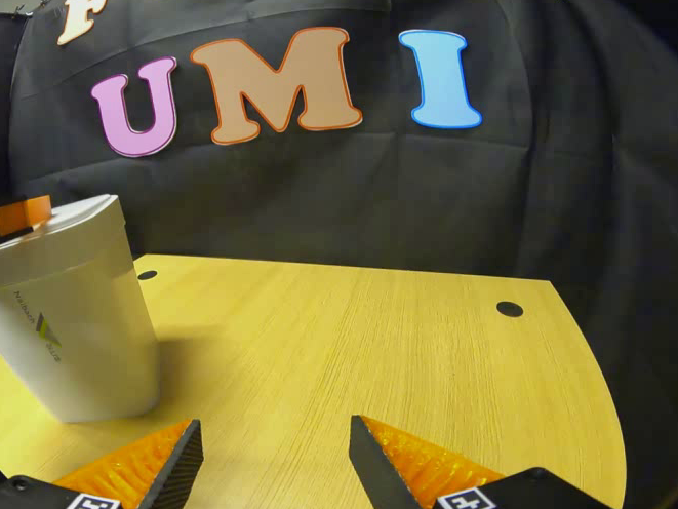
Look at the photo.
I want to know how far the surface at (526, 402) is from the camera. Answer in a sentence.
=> Measured from the camera, the surface at (526, 402) is 0.348 meters away.
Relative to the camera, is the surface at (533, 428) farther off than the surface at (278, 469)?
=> yes
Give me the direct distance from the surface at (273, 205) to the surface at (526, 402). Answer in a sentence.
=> The 3D distance between the surface at (273, 205) and the surface at (526, 402) comes to 0.664 meters.
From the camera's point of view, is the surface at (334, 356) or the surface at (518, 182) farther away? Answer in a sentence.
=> When the surface at (518, 182) and the surface at (334, 356) are compared by camera distance, the farther is the surface at (518, 182).
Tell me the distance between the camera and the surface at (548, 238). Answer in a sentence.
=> The surface at (548, 238) is at a depth of 0.704 meters.
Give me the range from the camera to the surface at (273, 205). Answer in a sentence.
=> The camera is separated from the surface at (273, 205) by 0.764 meters.
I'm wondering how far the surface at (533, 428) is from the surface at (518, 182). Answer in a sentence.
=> The real-world distance between the surface at (518, 182) and the surface at (533, 428) is approximately 0.572 meters.
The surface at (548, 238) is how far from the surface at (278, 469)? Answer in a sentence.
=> The actual distance between the surface at (278, 469) and the surface at (548, 238) is close to 0.773 meters.
